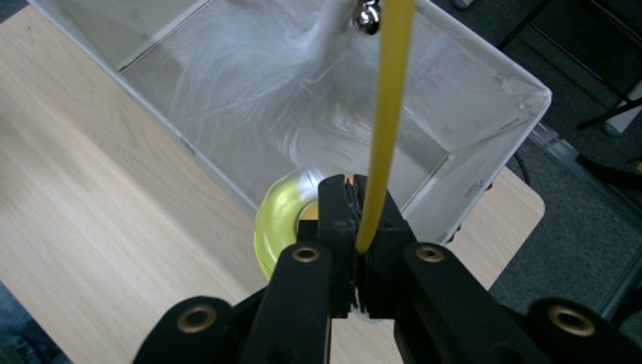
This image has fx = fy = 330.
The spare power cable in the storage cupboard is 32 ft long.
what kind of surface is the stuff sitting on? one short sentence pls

It's sitting on a light wood-grain tabletop.

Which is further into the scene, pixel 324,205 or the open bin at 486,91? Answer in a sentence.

For pixel 324,205 versus the open bin at 486,91, the deeper object is the open bin at 486,91.

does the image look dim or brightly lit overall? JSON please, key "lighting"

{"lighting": "dim"}

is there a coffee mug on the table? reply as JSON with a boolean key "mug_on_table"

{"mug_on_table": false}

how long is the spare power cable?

32 ft

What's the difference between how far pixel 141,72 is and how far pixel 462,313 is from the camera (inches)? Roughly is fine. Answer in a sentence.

Seen from the camera, pixel 141,72 lies further off than pixel 462,313 by about 17 inches.

